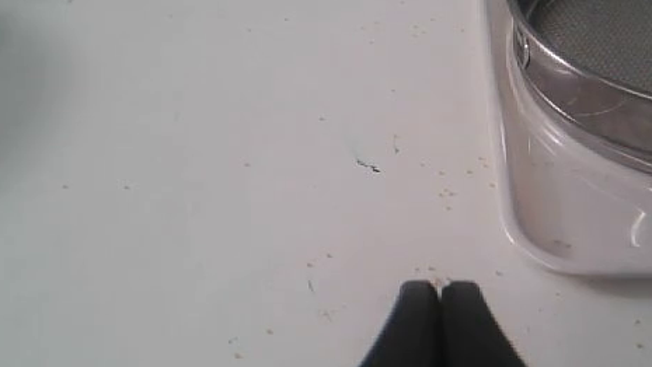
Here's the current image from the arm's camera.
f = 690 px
1. In standard image coordinates, is the x value of the white tray located at <588, 215> less than half the image width?
A. yes
B. no
B.
2. Would the white tray located at <588, 215> get closer to the centre if the camera's view shifted right?
A. yes
B. no
A.
